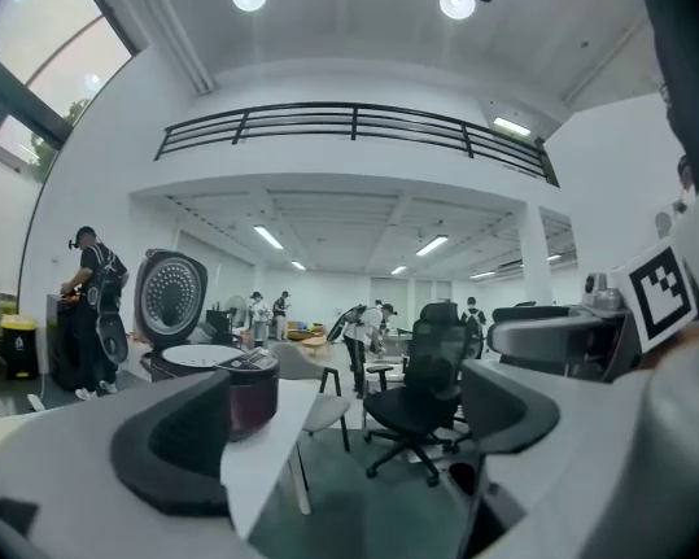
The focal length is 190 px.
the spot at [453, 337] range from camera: 1.35m
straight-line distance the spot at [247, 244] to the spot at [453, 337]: 5.40m
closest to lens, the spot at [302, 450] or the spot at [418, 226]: The spot at [302, 450]
